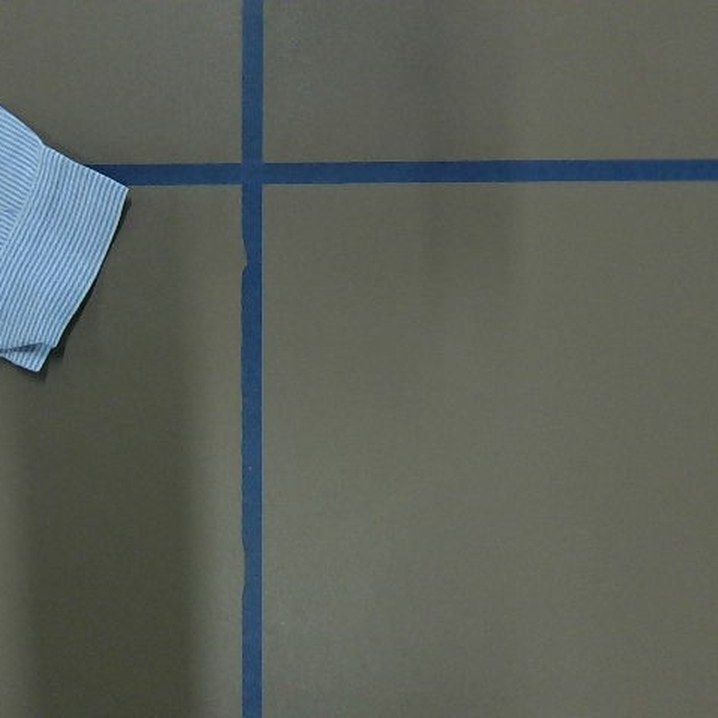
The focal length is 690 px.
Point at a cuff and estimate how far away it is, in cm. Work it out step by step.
Pixel: (53, 255)
Endpoints: (8, 360), (88, 168)
Size in the image = sqrt((88 - 8)^2 + (360 - 168)^2) = 208 px
True size ≈ 9.9 cm
Depth = focal length * true size / size in the image = 690 * 9.9 / 208 = 32.8 cm
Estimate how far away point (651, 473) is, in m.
0.332
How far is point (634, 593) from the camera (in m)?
0.336
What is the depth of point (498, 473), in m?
0.335
